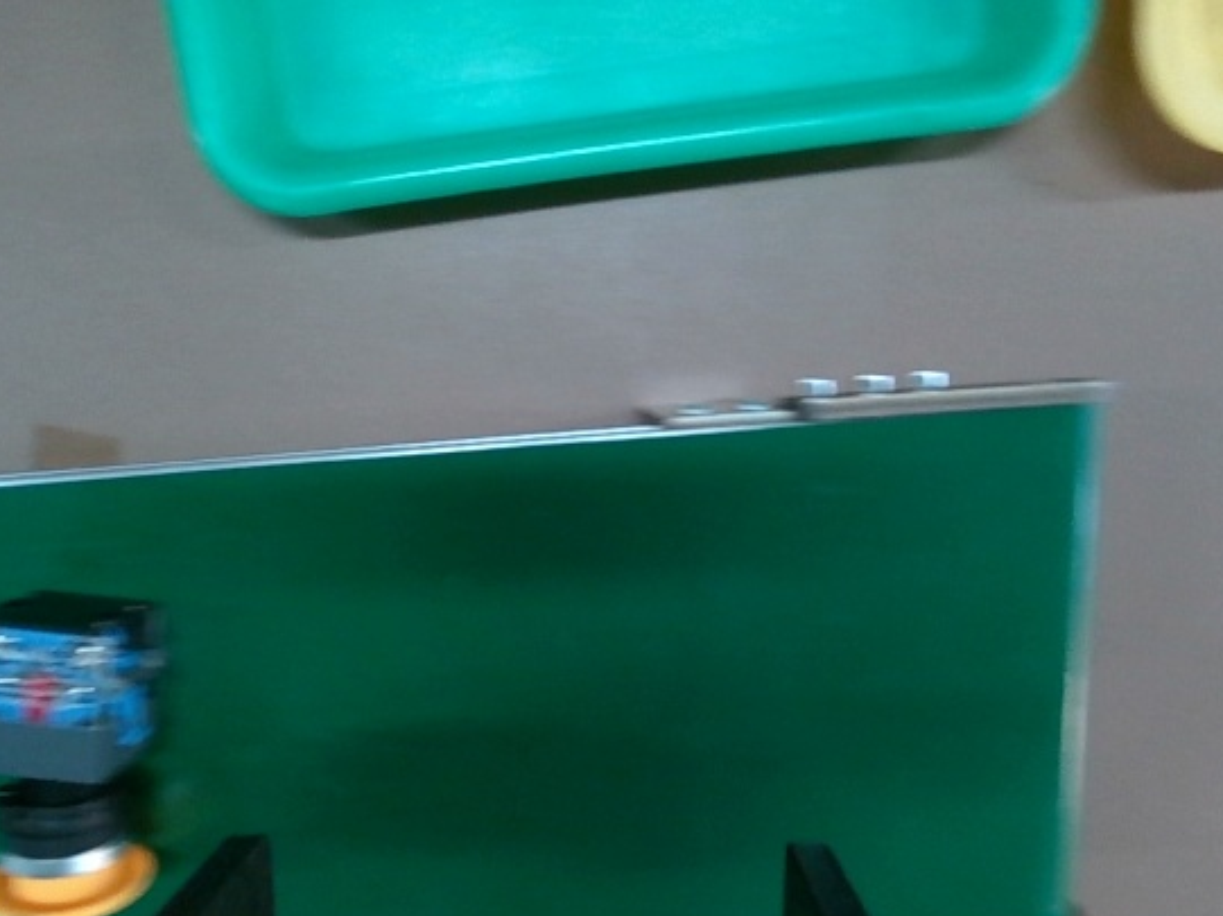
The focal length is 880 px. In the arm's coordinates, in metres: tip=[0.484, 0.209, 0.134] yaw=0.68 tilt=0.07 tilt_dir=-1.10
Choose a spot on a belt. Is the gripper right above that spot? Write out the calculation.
Belt: pixel (611, 657)
Where the gripper would land: (554, 724)
Gap right in the image ≈ 0.016 m
Gap up in the image ≈ 0.018 m
Image right, in the arm's axes = (cos(yaw), sin(yaw)) = (cos(0.68), sin(0.68)) = (0.778, 0.629)
Image up, in the arm's axes = (-sin(yaw), cos(yaw)) = (-0.629, 0.778)
Move = gap right × image right + gap up × image up = 0.016 × (0.778, 0.629) + 0.018 × (-0.629, 0.778) = (0.001, 0.024) m
Target = tip + move = (0.484, 0.209) + (0.001, 0.024) = (0.485, 0.233) m
Length of the move = √(0.001² + 0.024²) = 0.024 m
Lined up (within 0.02 m)? 0.024 ≥ 0.02, so no
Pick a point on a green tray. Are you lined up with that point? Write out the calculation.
Green tray: pixel (634, 114)
Where the gripper would land: (554, 724)
Gap right in the image ≈ 0.024 m
Gap up in the image ≈ 0.168 m
Image right, in the arm's axes = (cos(yaw), sin(yaw)) = (cos(0.68), sin(0.68)) = (0.778, 0.629)
Image up, in the arm's axes = (-sin(yaw), cos(yaw)) = (-0.629, 0.778)
Move = gap right × image right + gap up × image up = 0.024 × (0.778, 0.629) + 0.168 × (-0.629, 0.778) = (-0.087, 0.146) m
Target = tip + move = (0.484, 0.209) + (-0.087, 0.146) = (0.397, 0.355) m
Length of the move = √((-0.087)² + 0.146²) = 0.170 m
Lined up (within 0.02 m)? 0.170 ≥ 0.02, so no
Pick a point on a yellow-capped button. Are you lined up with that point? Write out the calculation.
Yellow-capped button: pixel (57, 758)
Where the gripper would land: (554, 724)
Gap right in the image ≈ -0.122 m
Gap up in the image ≈ -0.001 m
Image right, in the arm's axes = (cos(yaw), sin(yaw)) = (cos(0.68), sin(0.68)) = (0.778, 0.629)
Image up, in the arm's axes = (-sin(yaw), cos(yaw)) = (-0.629, 0.778)
Move = gap right × image right + gap up × image up = -0.122 × (0.778, 0.629) + (-0.001) × (-0.629, 0.778) = (-0.094, -0.078) m
Target = tip + move = (0.484, 0.209) + (-0.094, -0.078) = (0.390, 0.131) m
Length of the move = √((-0.094)² + (-0.078)²) = 0.122 m
Lined up (within 0.02 m)? 0.122 ≥ 0.02, so no
